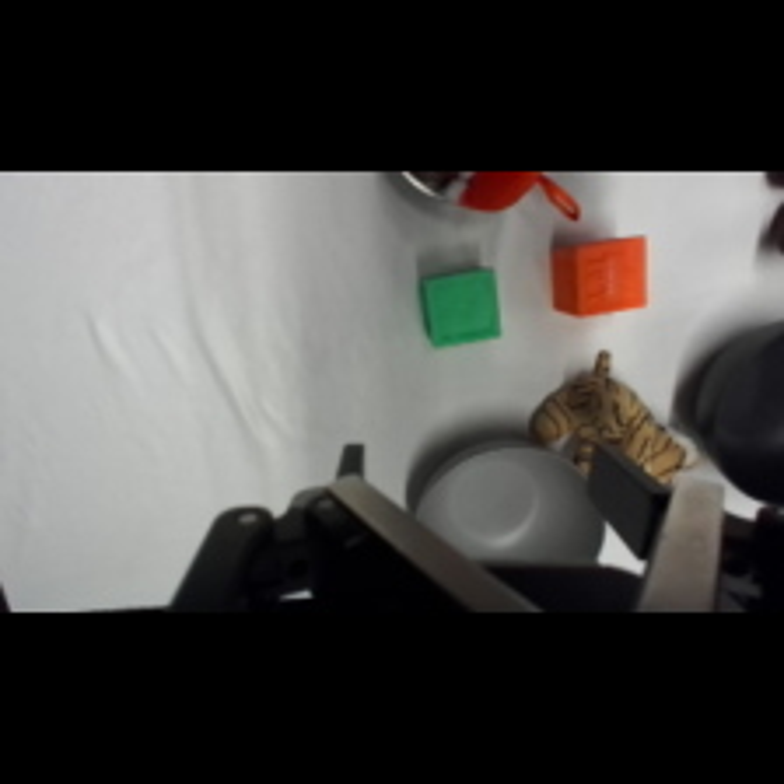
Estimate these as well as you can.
### How wide is the green block from the gripper's point of view in cm? Answer in JSON.
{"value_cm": 5.8}

### Range to the green block in cm? Answer in JSON.
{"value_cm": 33.4}

